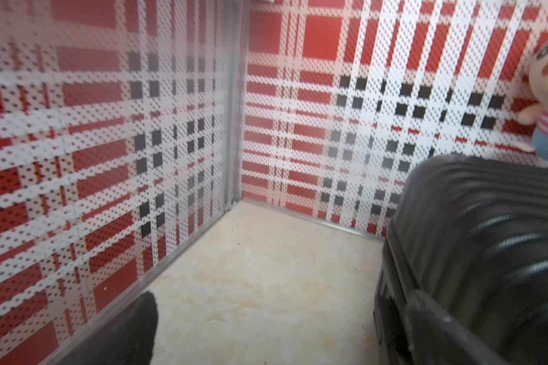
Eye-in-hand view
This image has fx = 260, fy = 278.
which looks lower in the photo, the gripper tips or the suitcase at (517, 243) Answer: the gripper tips
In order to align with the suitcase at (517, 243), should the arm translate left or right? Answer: right
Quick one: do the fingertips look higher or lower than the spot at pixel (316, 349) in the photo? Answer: higher
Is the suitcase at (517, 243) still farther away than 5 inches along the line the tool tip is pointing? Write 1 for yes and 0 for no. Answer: 0
